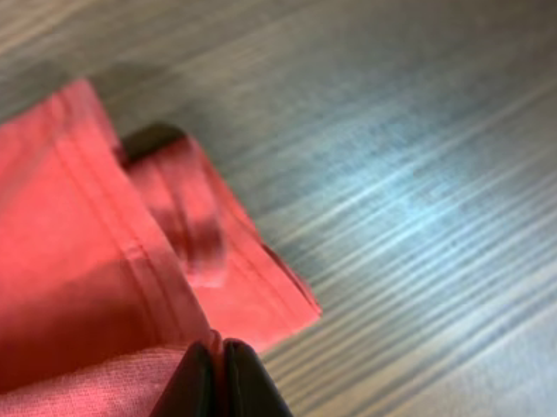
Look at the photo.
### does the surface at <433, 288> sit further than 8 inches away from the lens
yes

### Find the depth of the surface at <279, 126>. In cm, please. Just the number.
19.4

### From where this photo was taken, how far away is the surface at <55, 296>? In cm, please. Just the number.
17.0

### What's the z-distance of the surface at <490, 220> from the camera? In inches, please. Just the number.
10.1

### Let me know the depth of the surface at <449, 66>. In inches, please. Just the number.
8.4

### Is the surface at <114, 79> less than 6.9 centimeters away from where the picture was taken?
no

